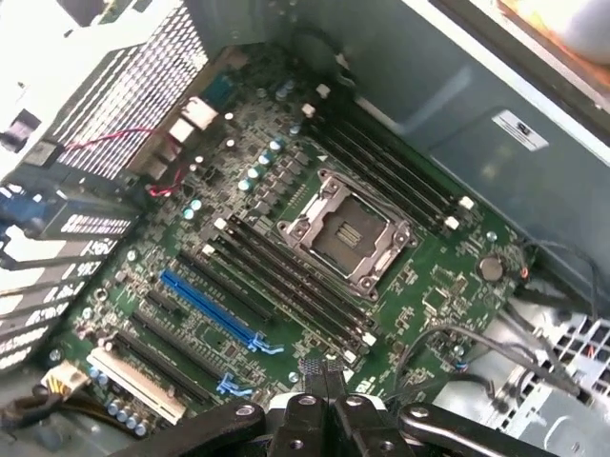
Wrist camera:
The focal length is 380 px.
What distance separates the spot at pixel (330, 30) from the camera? The camera is separated from the spot at pixel (330, 30) by 252 millimeters.
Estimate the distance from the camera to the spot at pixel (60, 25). Seen from the camera, the spot at pixel (60, 25) lies at a depth of 303 millimeters.
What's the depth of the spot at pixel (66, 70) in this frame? The spot at pixel (66, 70) lies at roughly 158 millimeters from the camera.
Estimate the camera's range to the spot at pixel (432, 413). The camera sees the spot at pixel (432, 413) at a depth of 93 millimeters.
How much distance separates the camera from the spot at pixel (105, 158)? The camera's distance to the spot at pixel (105, 158) comes out to 244 millimeters.
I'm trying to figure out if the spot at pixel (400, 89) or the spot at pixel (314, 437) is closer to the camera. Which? Between the spot at pixel (314, 437) and the spot at pixel (400, 89), the nearer to the camera turns out to be the spot at pixel (314, 437).
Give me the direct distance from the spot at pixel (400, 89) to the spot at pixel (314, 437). In the real scene, the spot at pixel (400, 89) and the spot at pixel (314, 437) are separated by 241 millimeters, point to point.
